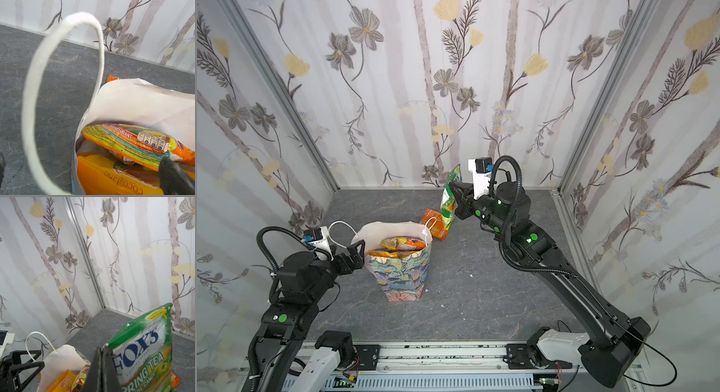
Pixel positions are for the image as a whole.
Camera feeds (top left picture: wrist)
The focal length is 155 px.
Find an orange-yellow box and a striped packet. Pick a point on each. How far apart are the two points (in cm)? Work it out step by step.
Orange-yellow box: pixel (118, 189), depth: about 15.3 cm
Striped packet: pixel (130, 141), depth: about 20.3 cm
Offset across the image: about 3.7 cm
Depth offset = 20.3 - 15.3 = 5.0 cm
Distance = sqrt(offset across the image^2 + depth offset^2) = sqrt(3.7^2 + 5.0^2) = 6.2 cm
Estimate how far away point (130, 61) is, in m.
0.663
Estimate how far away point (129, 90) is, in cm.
18.5
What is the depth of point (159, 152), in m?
0.196
